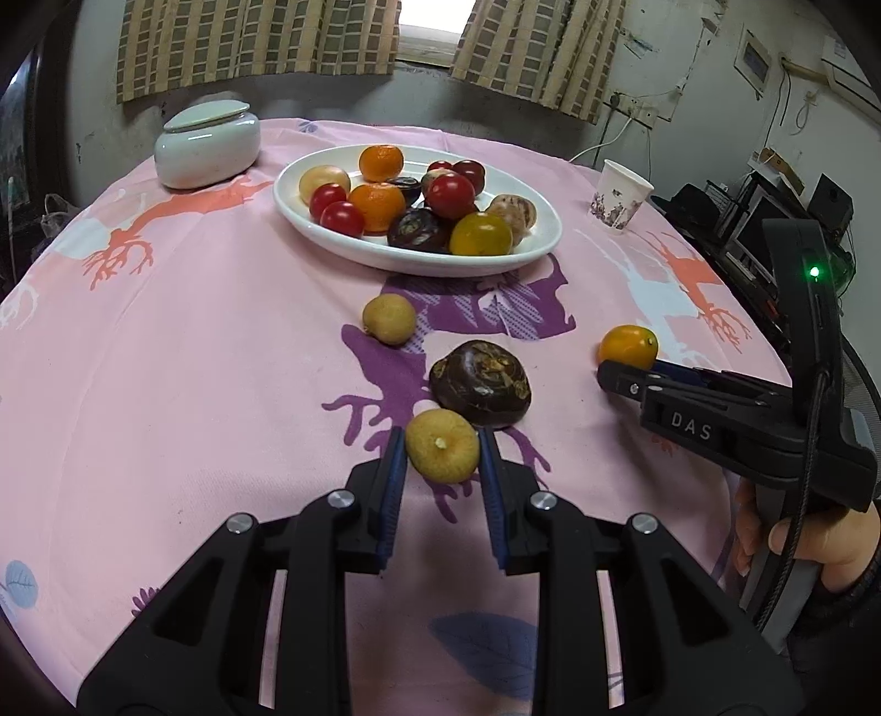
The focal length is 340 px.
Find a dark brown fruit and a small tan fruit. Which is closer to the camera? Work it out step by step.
Dark brown fruit: pixel (480, 383), depth ≈ 14.8 cm
Small tan fruit: pixel (389, 318), depth ≈ 17.1 cm
Depths: 14.8 < 17.1
Answer: dark brown fruit
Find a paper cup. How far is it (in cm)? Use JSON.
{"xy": [619, 197], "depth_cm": 34.0}
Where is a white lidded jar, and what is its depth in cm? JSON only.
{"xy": [207, 145], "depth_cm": 24.1}
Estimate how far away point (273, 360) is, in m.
0.159
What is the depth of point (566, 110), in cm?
73.9
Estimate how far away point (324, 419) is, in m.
0.145
